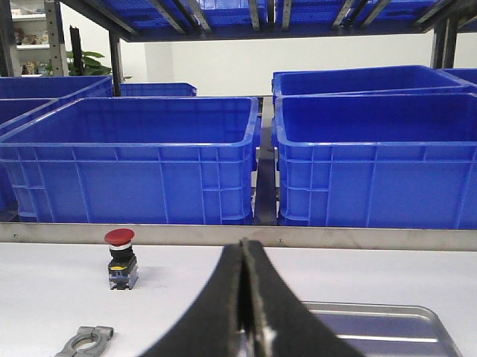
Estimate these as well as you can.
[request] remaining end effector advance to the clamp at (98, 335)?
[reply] 21.5 cm from the fingertips.
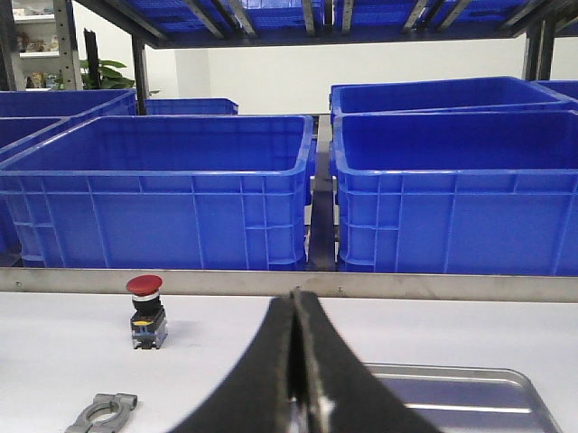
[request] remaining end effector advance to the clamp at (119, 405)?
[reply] 21.2 cm from the fingertips.
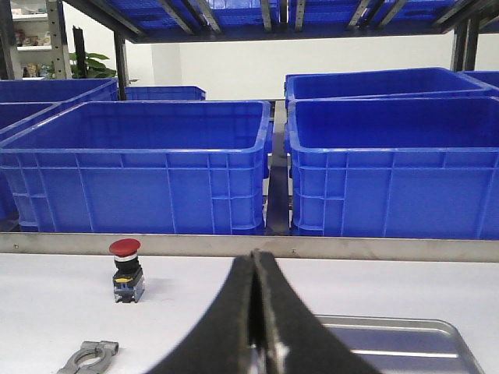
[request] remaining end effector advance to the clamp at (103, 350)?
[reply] 21.6 cm from the fingertips.
